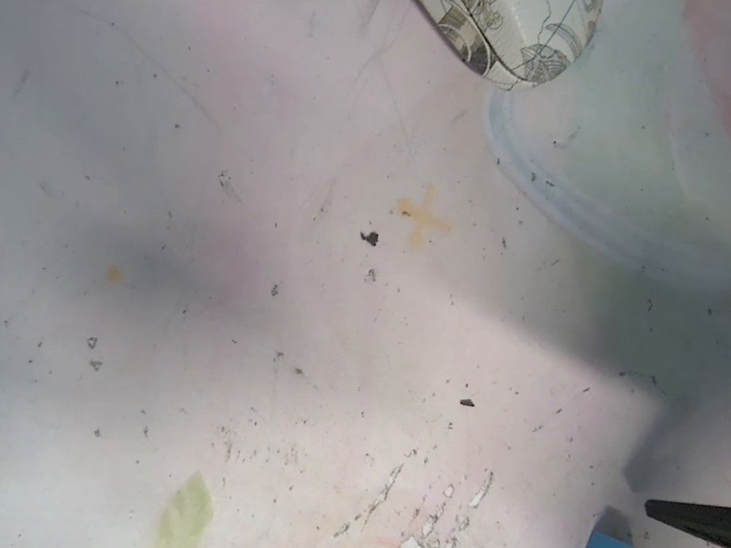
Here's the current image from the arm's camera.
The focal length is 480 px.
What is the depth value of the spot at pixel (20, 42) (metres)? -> Approximately 0.137 metres.
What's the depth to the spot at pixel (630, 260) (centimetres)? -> 24.1 centimetres, roughly.
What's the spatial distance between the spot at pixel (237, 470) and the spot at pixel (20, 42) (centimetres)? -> Just about 13.8 centimetres.
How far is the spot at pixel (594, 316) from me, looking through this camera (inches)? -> Around 9.0 inches.
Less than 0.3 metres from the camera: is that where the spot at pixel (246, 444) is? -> Yes
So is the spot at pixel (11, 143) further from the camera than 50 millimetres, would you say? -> Yes
